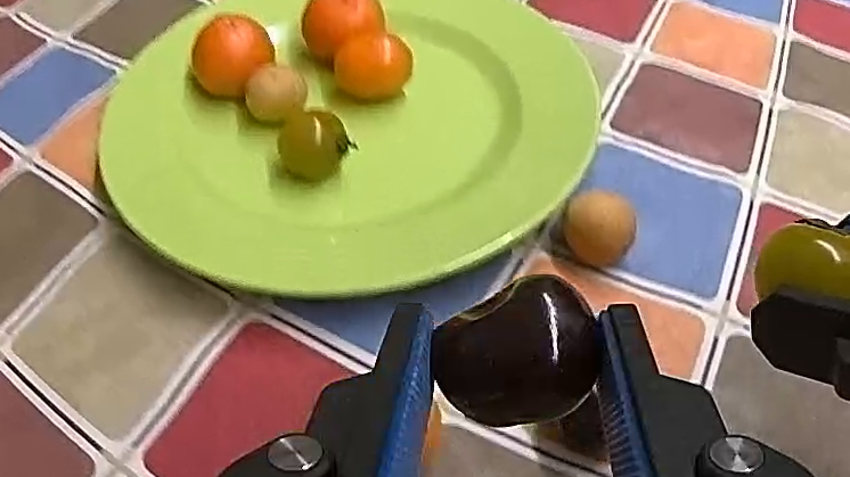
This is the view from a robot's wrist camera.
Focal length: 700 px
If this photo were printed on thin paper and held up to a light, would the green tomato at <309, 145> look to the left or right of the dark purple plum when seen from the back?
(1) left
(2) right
(2) right
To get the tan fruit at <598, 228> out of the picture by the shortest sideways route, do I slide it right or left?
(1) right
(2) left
(1) right
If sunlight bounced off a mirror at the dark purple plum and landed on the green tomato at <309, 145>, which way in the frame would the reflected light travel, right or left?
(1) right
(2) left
(2) left
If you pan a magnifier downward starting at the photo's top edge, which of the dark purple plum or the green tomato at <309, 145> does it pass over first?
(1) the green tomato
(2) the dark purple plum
(1) the green tomato
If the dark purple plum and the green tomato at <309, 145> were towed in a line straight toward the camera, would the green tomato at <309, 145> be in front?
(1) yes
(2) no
(2) no
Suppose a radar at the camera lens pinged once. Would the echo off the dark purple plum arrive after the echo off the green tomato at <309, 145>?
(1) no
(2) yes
(1) no
